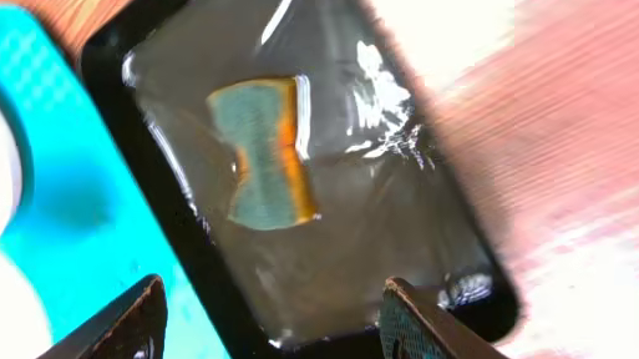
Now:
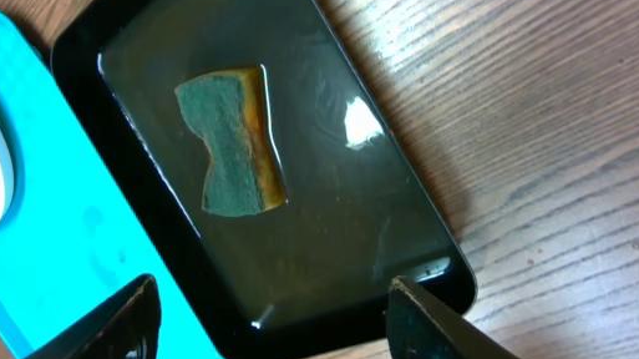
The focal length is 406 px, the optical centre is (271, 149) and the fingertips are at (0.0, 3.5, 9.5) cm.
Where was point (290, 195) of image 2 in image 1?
[322, 210]
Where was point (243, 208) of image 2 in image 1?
[274, 221]
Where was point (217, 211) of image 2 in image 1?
[246, 222]
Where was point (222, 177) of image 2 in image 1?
[254, 188]
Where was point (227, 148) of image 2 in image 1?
[260, 159]
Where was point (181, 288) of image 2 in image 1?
[202, 299]
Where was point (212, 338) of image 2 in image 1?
[230, 354]
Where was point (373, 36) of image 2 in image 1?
[413, 50]
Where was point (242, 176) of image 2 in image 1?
[274, 187]
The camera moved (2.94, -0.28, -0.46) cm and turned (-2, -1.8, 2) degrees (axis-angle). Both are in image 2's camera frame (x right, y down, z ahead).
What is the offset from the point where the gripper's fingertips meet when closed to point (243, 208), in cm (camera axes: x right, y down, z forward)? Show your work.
Same point in image 1: (274, 221)
Lens distortion: small
Corrected for the turn = (274, 221) rotated by (2, 1.8, -2) degrees = (289, 206)
Shift in x = 289 - 243 = 46 px
Pixels from centre = 289 - 271 = 18 px
Depth = (focal length · move right - pixels from centre · move ahead) / shift = (406 · 2.94 - 18 · (-0.46)) / 46 = (1193.64 - (-8.28)) / 46 = 1201.92 / 46 = 26.1 cm
Right of the camera = (x - centre x) · depth / focal length = (243 - 271) · 26.1 / 406 = -1.8 cm
Down from the camera = (y - centre y) · depth / focal length = (208 - 149) · 26.1 / 406 = 3.8 cm
Offset = (right, down, depth) - fingertips = (-1.8, 3.8, 26.1) - (0.0, 3.5, 9.5) = (-1.8, 0.3, 16.6) cm
If I closed now, would that point be between the fingertips? no
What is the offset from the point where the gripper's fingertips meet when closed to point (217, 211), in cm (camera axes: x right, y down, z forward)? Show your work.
Same point in image 1: (246, 222)
Lens distortion: small
Corrected for the turn = (246, 222) rotated by (2, 1.8, -2) degrees = (261, 208)
Shift in x = 261 - 217 = 44 px
Pixels from centre = 261 - 271 = -10 px
Depth = (focal length · move right - pixels from centre · move ahead) / shift = (406 · 2.94 - (-10) · (-0.46)) / 44 = (1193.64 - 4.6) / 44 = 1189.04 / 44 = 27.0 cm
Right of the camera = (x - centre x) · depth / focal length = (217 - 271) · 27.0 / 406 = -3.6 cm
Down from the camera = (y - centre y) · depth / focal length = (211 - 149) · 27.0 / 406 = 4.1 cm
Offset = (right, down, depth) - fingertips = (-3.6, 4.1, 27.0) - (0.0, 3.5, 9.5) = (-3.6, 0.6, 17.5) cm
If I closed now, would that point be between the fingertips? no
